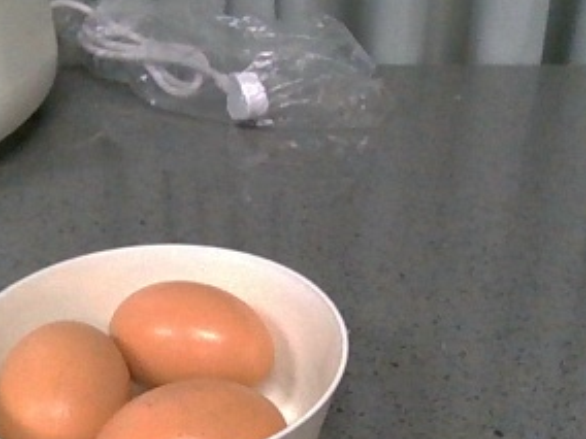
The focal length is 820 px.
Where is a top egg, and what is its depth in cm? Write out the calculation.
Pixel: (178, 328)
Edges: (110, 331), (269, 334)
Size in pixels = sqrt((269 - 110)^2 + (334 - 331)^2) = 159 px
True size: about 5.3 cm
Depth = focal length * true size / size in pixels = 820 * 5.3 / 159 = 27.3 cm
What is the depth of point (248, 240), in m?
0.407
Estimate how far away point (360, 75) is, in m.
0.540
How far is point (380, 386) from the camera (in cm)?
30.4
